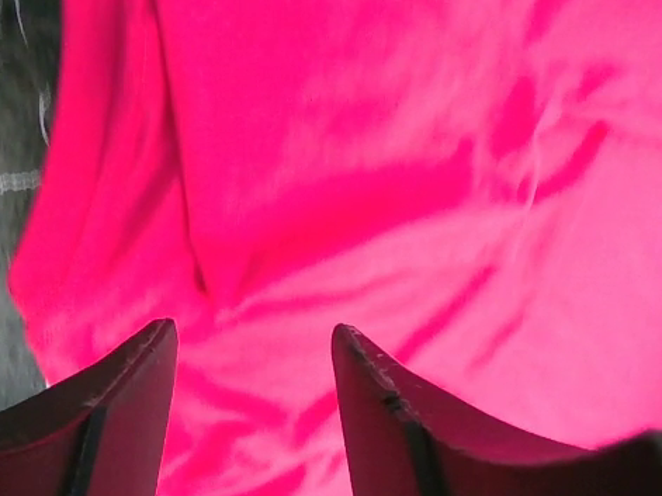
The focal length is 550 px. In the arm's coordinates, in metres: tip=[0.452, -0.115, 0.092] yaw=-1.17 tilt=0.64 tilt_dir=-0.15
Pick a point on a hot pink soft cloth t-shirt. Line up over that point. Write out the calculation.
Hot pink soft cloth t-shirt: pixel (429, 138)
Where the gripper would land: (186, 260)
Offset right in the picture ~ 0.103 m
Offset up in the picture ~ 0.045 m
Picture right, in the arm's axes = (cos(yaw), sin(yaw)) = (cos(-1.17), sin(-1.17)) = (0.390, -0.921)
Picture up, in the arm's axes = (-sin(yaw), cos(yaw)) = (0.921, 0.390)
Move = offset right * picture right + offset up * picture up = 0.103 * (0.390, -0.921) + 0.045 * (0.921, 0.390) = (0.082, -0.077) m
Target = tip + move = (0.452, -0.115) + (0.082, -0.077) = (0.534, -0.192) m
Length of the move = sqrt(0.082**2 + (-0.077)**2) = 0.112 m
Lined up to begin with (within 0.02 m)? 0.112 >= 0.02, so no
